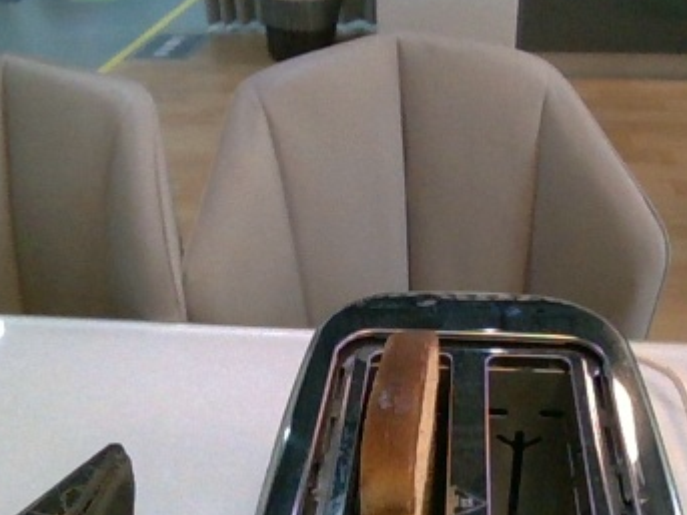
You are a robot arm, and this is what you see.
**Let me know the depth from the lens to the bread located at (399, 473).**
0.257 meters.

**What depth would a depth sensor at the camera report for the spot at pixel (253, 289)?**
0.816 meters.

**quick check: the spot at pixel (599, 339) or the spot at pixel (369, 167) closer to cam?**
The spot at pixel (599, 339).

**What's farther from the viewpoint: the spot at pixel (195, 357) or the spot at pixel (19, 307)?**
The spot at pixel (19, 307).

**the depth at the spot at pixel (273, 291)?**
0.837 meters.

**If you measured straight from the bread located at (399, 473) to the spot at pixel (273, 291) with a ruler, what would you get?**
0.588 meters.

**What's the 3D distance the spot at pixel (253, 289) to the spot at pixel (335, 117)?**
0.202 meters.

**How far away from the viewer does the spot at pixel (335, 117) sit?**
0.853 meters.

